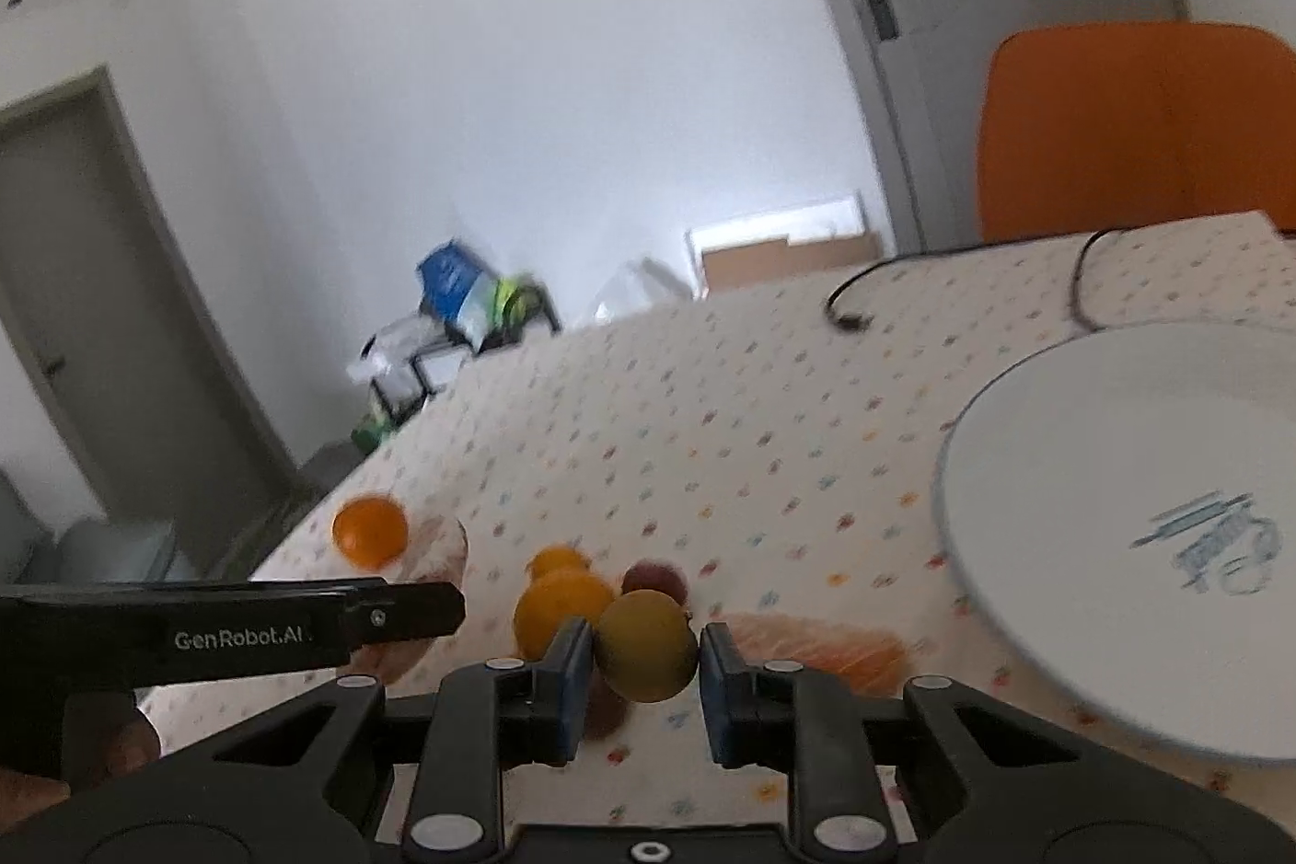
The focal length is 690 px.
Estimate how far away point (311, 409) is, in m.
2.572
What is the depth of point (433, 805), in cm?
6.1
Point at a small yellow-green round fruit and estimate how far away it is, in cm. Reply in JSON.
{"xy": [642, 637], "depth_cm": 13.1}
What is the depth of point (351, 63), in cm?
167.8
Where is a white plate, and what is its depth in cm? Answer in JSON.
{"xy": [1154, 496], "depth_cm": 19.7}
